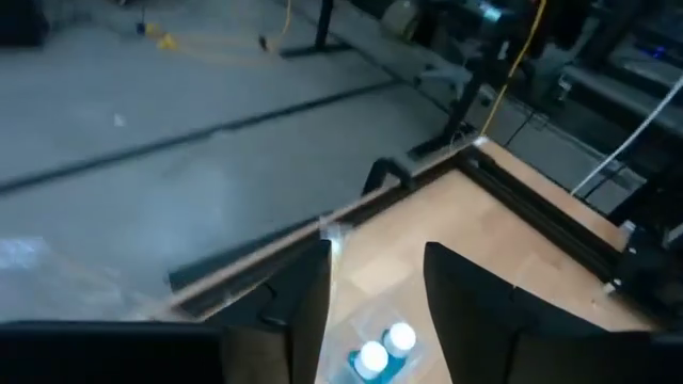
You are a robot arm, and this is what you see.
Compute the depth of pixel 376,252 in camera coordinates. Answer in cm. The depth is 47.5 cm.
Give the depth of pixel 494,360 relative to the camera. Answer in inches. It's roughly 2.6 in from the lens.
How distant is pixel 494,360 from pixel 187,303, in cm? Straight line: 35.0 cm.
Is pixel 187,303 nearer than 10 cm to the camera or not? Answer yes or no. no
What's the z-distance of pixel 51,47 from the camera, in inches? 82.5 in from the camera.
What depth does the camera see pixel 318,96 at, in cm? It's 245.2 cm away.
